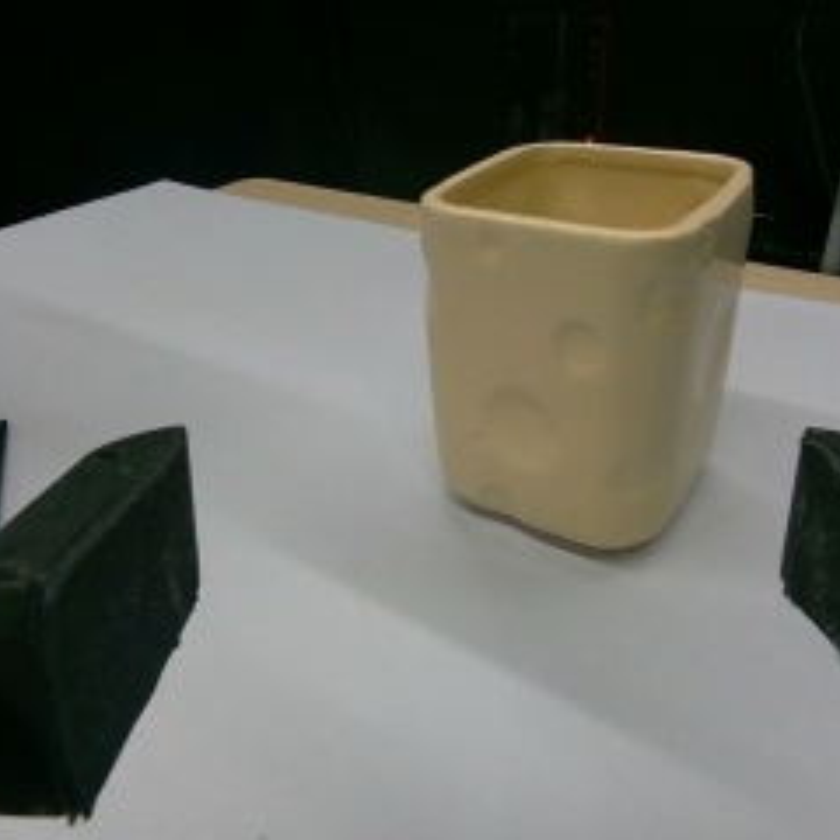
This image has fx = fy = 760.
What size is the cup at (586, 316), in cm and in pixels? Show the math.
Actual size ≈ 13.5 cm
Edges: (586, 145), (586, 544)
Apparent size = 544 - 145 = 399 px
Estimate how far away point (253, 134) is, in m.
1.598
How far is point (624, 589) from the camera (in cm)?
23.8
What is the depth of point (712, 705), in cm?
20.1
